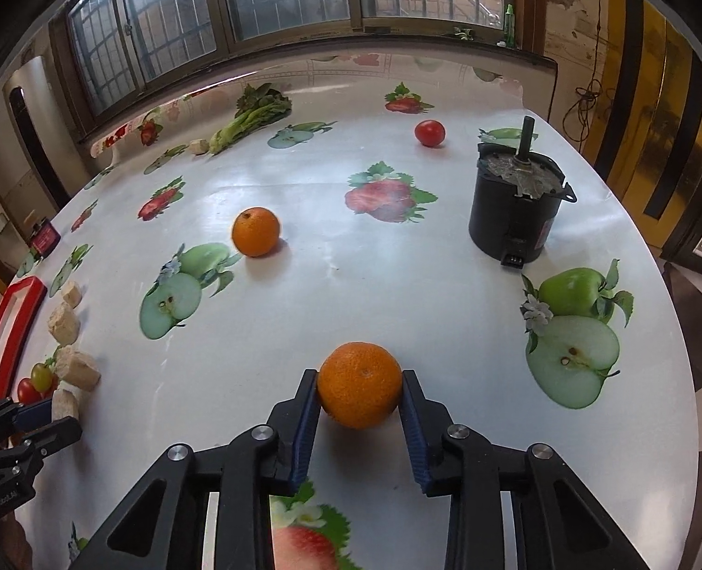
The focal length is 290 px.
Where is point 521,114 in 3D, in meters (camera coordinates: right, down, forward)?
(0.252, -0.262, 0.322)

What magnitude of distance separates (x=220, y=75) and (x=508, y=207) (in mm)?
1417

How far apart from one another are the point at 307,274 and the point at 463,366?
109 mm

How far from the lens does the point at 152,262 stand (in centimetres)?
21.2

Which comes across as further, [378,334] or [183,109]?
[183,109]

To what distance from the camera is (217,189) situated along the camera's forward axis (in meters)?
0.27

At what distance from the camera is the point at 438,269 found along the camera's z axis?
0.571 feet

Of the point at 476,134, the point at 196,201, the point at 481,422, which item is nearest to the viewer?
the point at 481,422

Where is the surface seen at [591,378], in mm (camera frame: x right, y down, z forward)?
(129, 48, 109)

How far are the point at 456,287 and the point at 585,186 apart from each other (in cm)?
17.5

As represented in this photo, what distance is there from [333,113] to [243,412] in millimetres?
409

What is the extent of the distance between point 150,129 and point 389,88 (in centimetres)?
49.8

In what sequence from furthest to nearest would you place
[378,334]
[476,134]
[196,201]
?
[476,134], [196,201], [378,334]

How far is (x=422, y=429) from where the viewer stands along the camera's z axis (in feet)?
0.25

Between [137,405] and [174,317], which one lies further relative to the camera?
[174,317]

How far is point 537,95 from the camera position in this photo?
782 mm

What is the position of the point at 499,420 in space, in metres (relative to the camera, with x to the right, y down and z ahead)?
(0.071, 0.063, 0.113)

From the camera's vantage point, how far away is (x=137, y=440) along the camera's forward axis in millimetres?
118

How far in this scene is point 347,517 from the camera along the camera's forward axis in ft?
0.31

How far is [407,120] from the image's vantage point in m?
0.34

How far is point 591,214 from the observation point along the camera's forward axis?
163mm

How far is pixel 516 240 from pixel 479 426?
109 millimetres

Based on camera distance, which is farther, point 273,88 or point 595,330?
point 273,88
